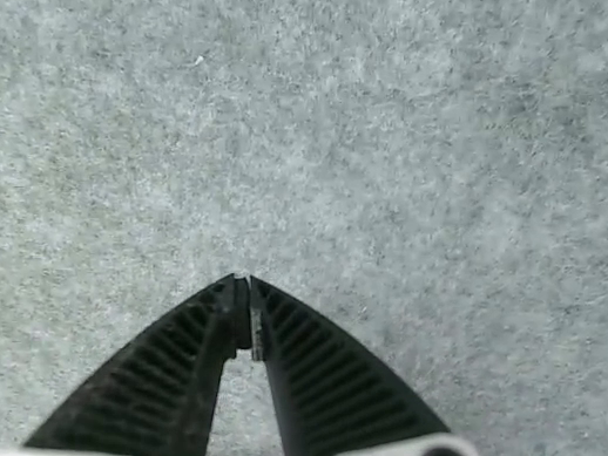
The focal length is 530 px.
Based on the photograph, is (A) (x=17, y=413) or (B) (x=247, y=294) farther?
(A) (x=17, y=413)

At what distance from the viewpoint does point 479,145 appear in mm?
198

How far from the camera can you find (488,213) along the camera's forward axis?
8.21 inches

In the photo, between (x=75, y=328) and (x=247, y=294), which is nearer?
(x=247, y=294)

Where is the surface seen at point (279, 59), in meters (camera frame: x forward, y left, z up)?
(0.184, 0.008, 0.059)

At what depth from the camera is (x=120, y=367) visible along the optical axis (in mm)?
98

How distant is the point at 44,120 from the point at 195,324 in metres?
0.125

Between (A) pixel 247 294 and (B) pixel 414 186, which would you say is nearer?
(A) pixel 247 294

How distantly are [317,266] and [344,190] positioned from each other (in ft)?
0.115

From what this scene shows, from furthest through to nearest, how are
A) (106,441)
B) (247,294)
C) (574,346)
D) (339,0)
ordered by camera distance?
(574,346)
(339,0)
(247,294)
(106,441)

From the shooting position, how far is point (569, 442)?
0.259 metres

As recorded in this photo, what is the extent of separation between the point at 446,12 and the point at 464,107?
3.3 centimetres

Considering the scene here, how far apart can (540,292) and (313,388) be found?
159mm

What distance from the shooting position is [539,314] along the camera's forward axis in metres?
0.228

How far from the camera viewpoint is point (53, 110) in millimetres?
193

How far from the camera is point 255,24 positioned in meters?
0.179

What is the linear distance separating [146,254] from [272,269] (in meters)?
0.053

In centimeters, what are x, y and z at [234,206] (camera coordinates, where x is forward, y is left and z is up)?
(20.8, 2.7, 0.8)

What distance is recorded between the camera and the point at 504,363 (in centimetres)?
23.8

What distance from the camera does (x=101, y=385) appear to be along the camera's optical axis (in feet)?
0.307

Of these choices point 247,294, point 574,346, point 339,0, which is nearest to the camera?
point 247,294

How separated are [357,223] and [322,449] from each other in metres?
0.134

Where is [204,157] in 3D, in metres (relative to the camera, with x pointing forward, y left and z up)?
(0.199, 0.037, 0.027)
